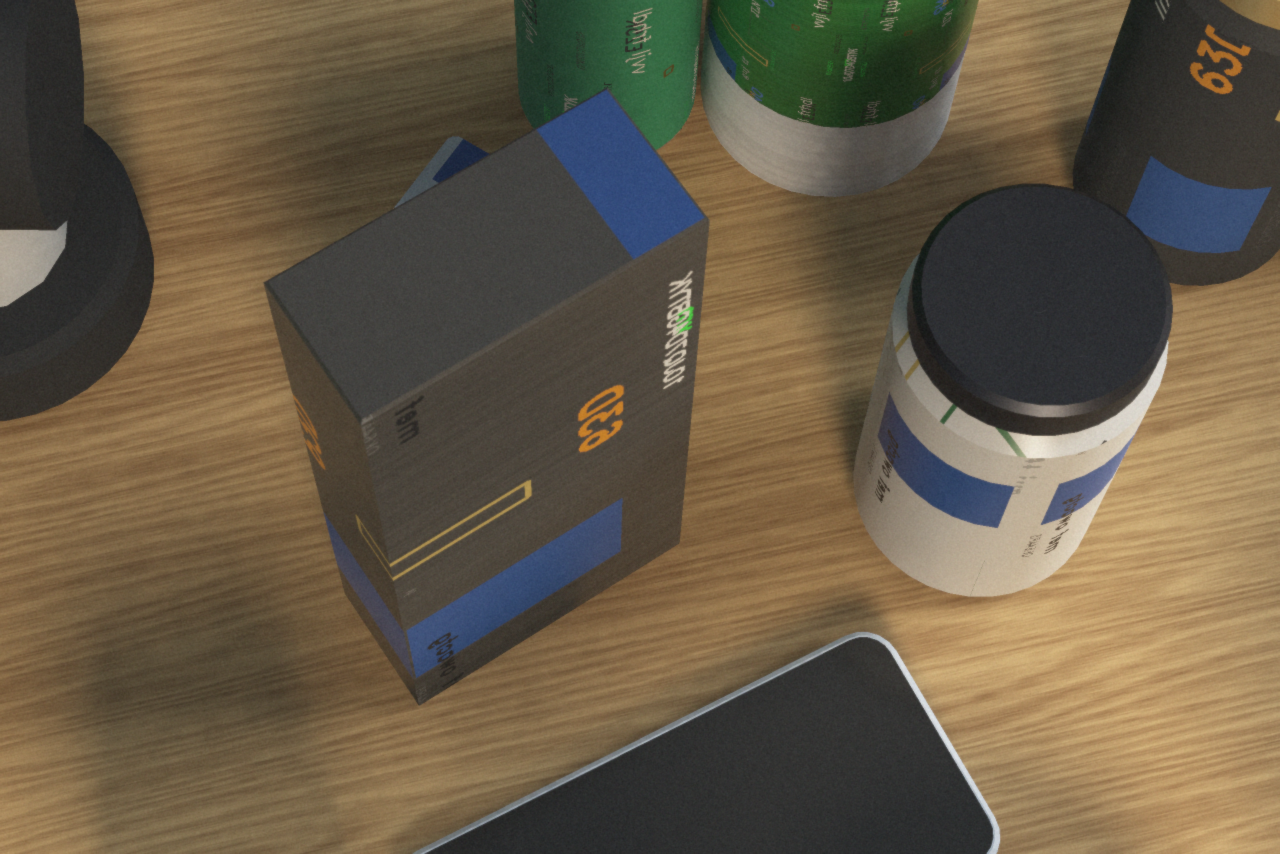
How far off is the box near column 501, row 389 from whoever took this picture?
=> 53.0 cm
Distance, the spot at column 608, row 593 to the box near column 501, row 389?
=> 17.0 cm
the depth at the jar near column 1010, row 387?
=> 58.1 cm
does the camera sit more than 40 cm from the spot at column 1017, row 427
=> yes
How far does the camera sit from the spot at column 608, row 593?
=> 69.0 cm
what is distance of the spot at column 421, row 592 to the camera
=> 60.3 cm
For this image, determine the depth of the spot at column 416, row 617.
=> 61.6 cm
